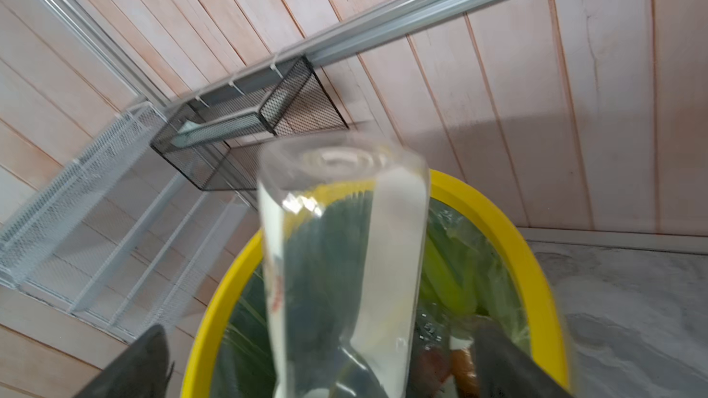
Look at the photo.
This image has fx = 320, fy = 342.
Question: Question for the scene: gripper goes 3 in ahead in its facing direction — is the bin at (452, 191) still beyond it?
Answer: yes

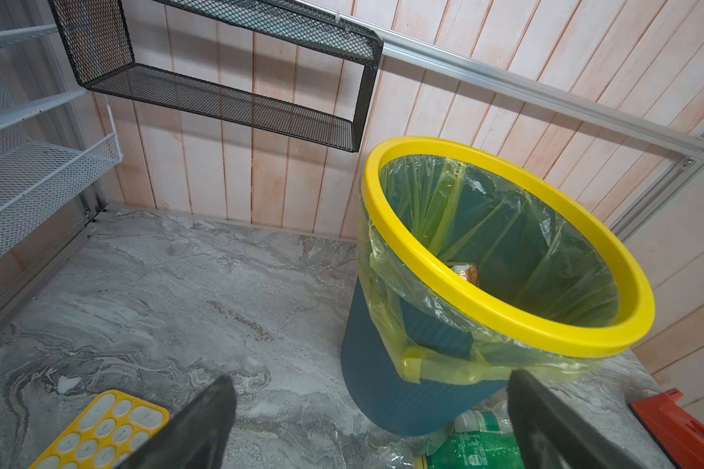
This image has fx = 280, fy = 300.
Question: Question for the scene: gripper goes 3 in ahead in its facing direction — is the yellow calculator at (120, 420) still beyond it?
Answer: yes

